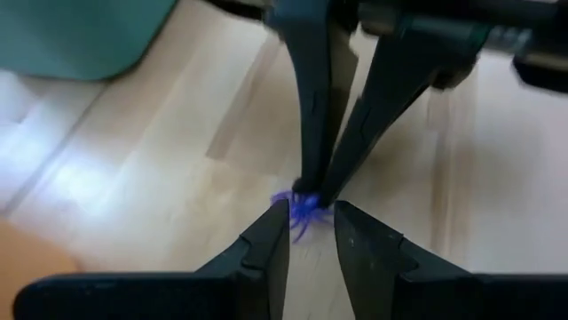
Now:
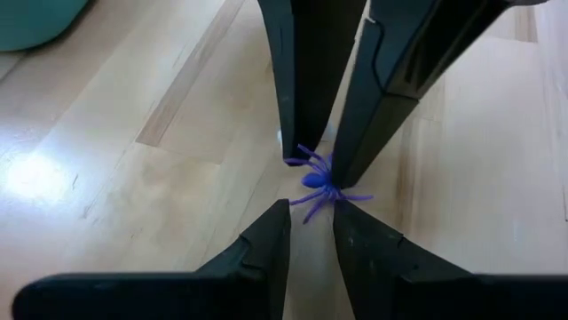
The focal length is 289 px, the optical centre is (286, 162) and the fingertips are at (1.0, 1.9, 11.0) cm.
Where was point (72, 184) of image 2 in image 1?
[157, 192]
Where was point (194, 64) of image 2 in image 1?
[246, 92]
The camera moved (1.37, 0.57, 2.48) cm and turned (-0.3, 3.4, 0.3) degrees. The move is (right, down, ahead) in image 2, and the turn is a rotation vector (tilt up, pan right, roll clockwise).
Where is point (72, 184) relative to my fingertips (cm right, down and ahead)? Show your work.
Same point in image 1: (157, 192)
Lens distortion: small
Without the rotation = (157, 192) rotated by (0.3, -3.4, -0.3) degrees = (136, 192)
Shift in x = 136 - 72 = 64 px
Pixels from centre = 136 - 286 = -150 px
Depth = (focal length · move right - pixels from centre · move ahead) / shift = (289 · 1.37 - (-150) · 2.48) / 64 = (395.93 - (-372)) / 64 = 767.93 / 64 = 12.0 cm
Right of the camera = (x - centre x) · depth / focal length = (72 - 286) · 12.0 / 289 = -8.9 cm
Down from the camera = (y - centre y) · depth / focal length = (184 - 162) · 12.0 / 289 = 0.9 cm
Offset = (right, down, depth) - fingertips = (-8.9, 0.9, 12.0) - (1.0, 1.9, 11.0) = (-9.9, -1.0, 1.0) cm
Would closing now pinch that exact spot? no
